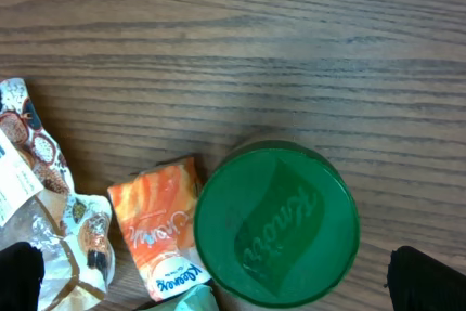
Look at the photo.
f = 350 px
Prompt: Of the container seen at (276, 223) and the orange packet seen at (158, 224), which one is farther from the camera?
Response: orange packet

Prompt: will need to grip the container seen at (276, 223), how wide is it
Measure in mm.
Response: 64

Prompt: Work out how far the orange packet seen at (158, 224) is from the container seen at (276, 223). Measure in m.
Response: 0.086

